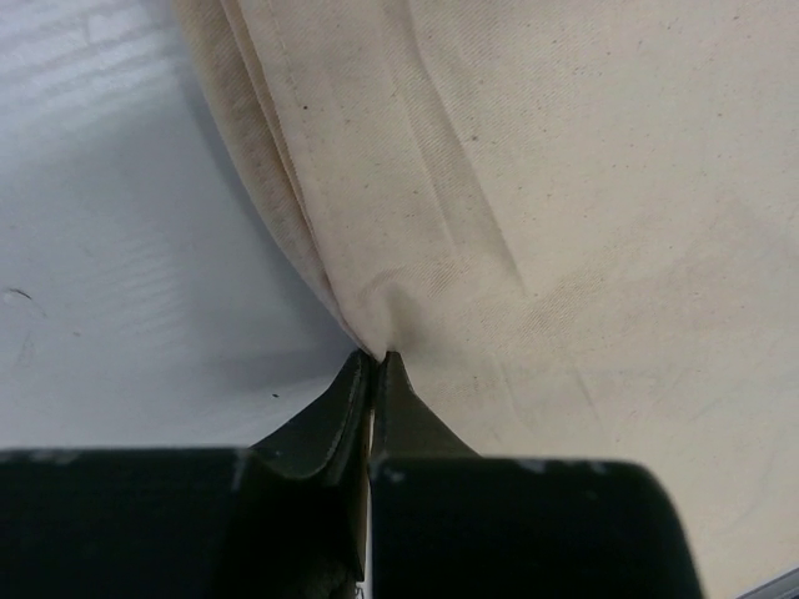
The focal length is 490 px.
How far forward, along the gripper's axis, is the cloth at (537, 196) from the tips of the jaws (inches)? Around 1.2 inches forward.
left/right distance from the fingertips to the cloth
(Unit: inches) About 1.7 inches right, I think.
